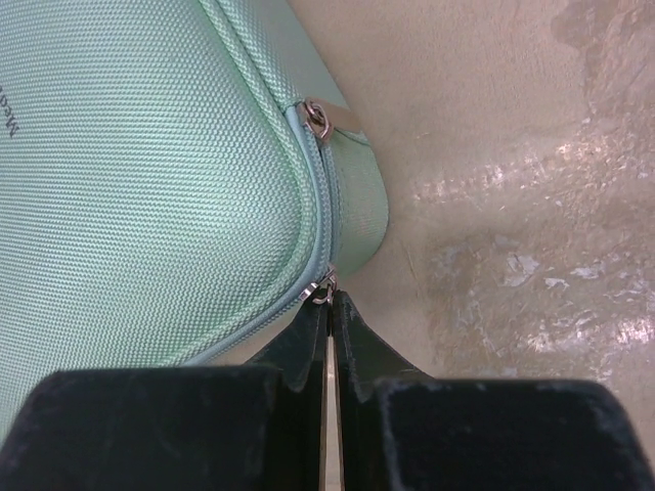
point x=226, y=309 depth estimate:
13.1 cm
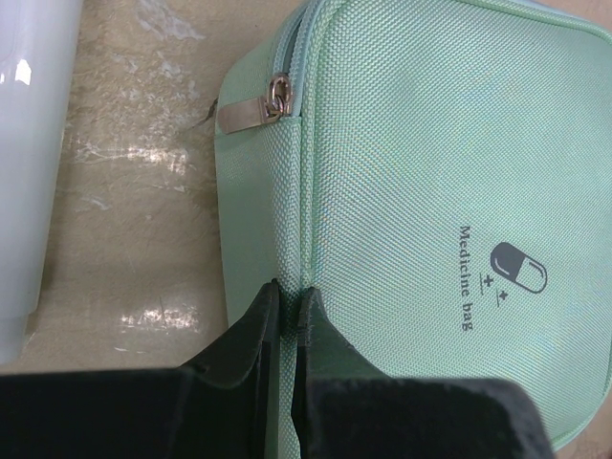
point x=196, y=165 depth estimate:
19.5 cm
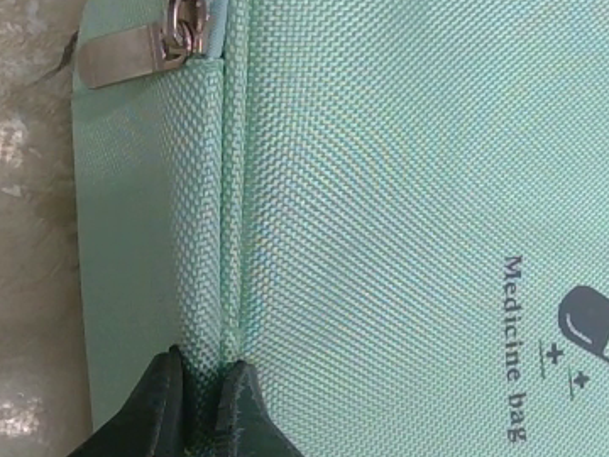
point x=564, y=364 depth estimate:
19.1 cm
